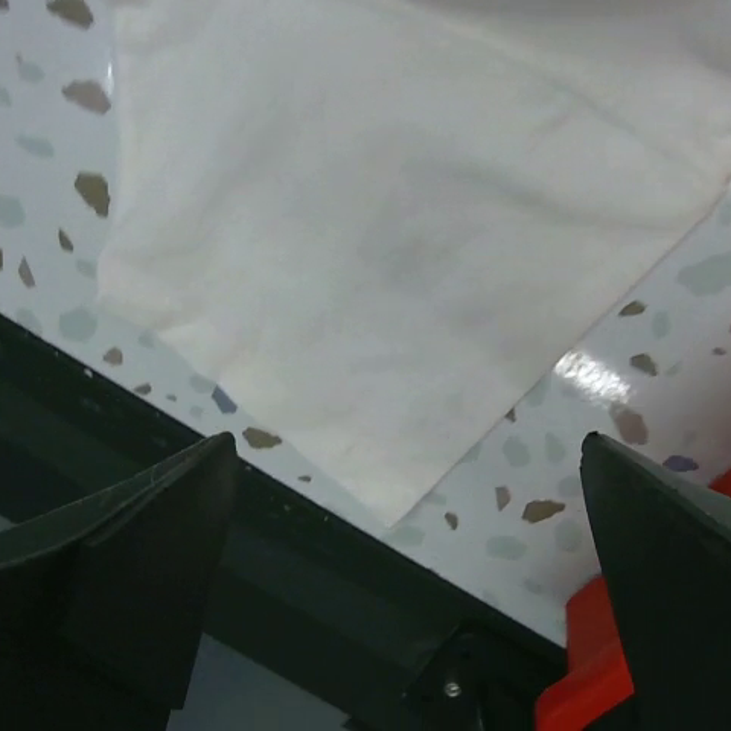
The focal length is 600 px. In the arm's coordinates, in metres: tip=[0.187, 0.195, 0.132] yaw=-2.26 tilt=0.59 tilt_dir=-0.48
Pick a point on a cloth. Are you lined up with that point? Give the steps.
Cloth: pixel (386, 201)
Going straight down, the gripper lands at: (447, 336)
Gap right in the image ≈ -0.026 m
Gap up in the image ≈ 0.056 m
Image right, in the arm's axes = (cos(yaw), sin(yaw)) = (cos(-2.26), sin(-2.26)) = (-0.636, -0.772)
Image up, in the arm's axes = (-sin(yaw), cos(yaw)) = (0.772, -0.636)
Move = gap right * image right + gap up * image up = -0.026 * (-0.636, -0.772) + 0.056 * (0.772, -0.636) = (0.060, -0.016) m
Goal = tip + move = (0.187, 0.195) + (0.060, -0.016) = (0.247, 0.179) m
Length of the move = sqrt(0.060^2 + (-0.016)^2) = 0.062 m
Lined up (within 0.02 m)? 0.062 >= 0.02, so no
